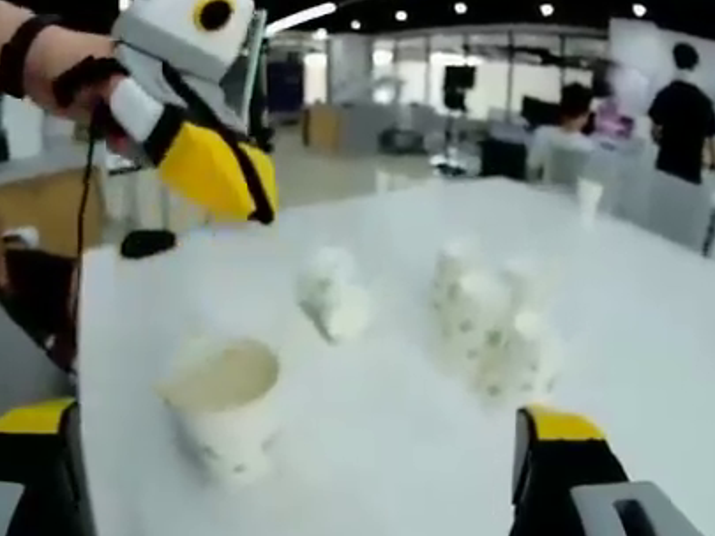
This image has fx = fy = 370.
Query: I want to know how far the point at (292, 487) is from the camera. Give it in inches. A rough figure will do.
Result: Close to 9 in.
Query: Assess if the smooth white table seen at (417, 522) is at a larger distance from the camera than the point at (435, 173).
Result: No.
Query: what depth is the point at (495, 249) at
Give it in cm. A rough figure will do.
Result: 62 cm, roughly.
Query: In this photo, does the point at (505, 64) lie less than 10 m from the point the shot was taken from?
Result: Yes.
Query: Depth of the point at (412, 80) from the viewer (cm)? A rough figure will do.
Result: 532 cm.
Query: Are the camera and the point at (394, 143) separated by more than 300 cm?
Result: Yes.
